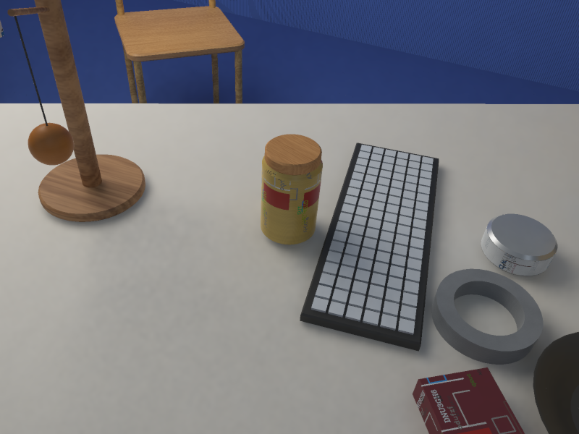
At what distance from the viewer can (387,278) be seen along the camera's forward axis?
1.997 ft

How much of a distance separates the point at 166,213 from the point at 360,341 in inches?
12.22

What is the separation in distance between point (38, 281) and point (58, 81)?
0.232 metres

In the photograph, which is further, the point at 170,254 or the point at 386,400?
the point at 170,254

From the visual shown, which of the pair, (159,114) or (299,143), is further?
(159,114)

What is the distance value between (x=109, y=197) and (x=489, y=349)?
19.56 inches

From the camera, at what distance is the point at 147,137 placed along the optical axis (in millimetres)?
826

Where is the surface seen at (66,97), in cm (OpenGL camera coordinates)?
(-26.3, 14.1, -61.4)

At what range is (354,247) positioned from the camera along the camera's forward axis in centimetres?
64.0

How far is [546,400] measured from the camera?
49.5cm

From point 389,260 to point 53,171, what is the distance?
0.474 metres

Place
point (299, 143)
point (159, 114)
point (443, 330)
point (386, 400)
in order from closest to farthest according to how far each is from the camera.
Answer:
point (386, 400)
point (443, 330)
point (299, 143)
point (159, 114)

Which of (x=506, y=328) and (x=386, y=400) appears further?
(x=506, y=328)

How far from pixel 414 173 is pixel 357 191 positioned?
3.97 inches

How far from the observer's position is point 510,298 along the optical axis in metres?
0.591

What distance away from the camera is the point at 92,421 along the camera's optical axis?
1.557 ft

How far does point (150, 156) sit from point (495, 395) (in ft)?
1.859

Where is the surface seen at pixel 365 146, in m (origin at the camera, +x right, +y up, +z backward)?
(0.119, 0.110, -0.811)

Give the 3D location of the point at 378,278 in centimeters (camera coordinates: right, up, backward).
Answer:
(10.3, -7.1, -60.4)

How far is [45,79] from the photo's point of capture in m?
2.618

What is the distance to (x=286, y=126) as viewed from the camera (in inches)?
34.39

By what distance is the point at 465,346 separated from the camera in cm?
54.3

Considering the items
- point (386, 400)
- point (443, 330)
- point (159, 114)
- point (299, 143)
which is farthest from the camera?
point (159, 114)
